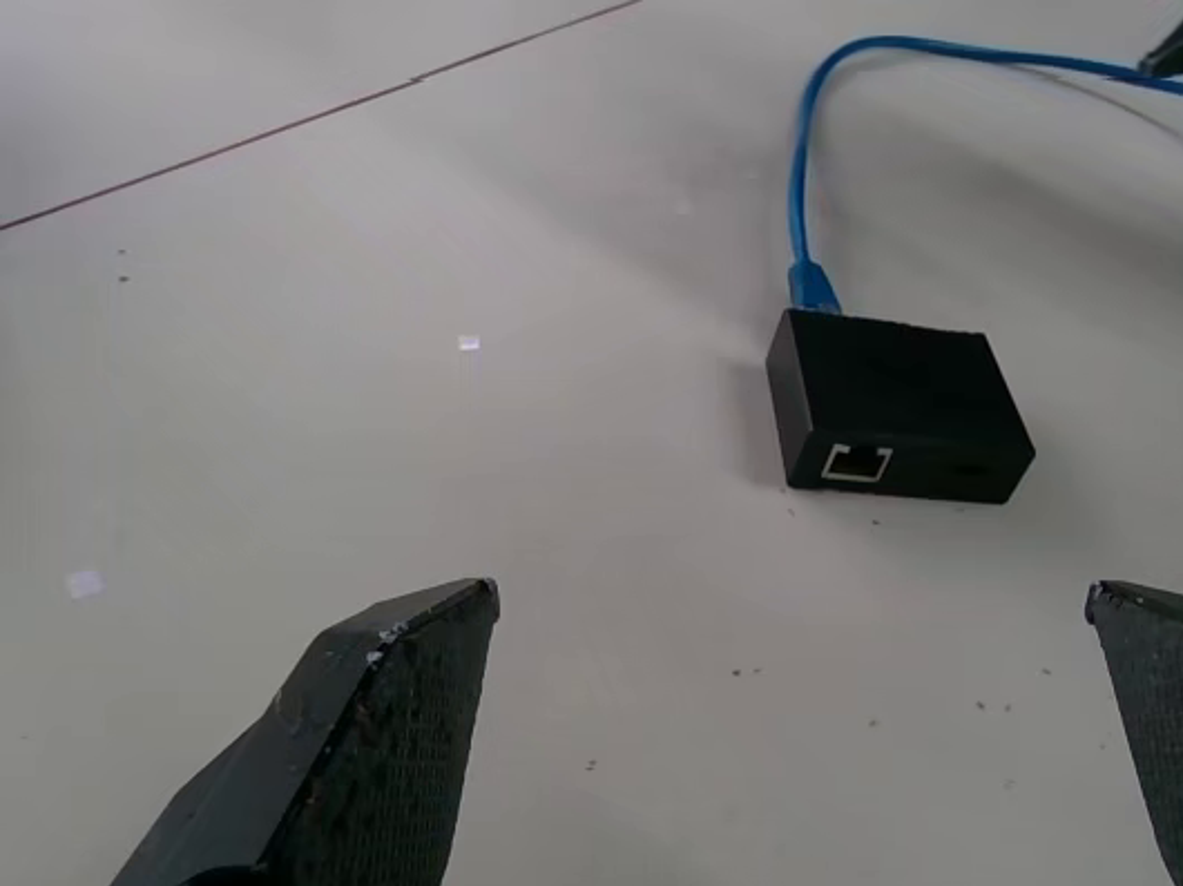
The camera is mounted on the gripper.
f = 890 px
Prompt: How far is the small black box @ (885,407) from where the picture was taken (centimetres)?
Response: I'd estimate 18.0 centimetres.

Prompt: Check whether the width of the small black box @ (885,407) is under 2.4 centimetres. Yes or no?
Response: No.

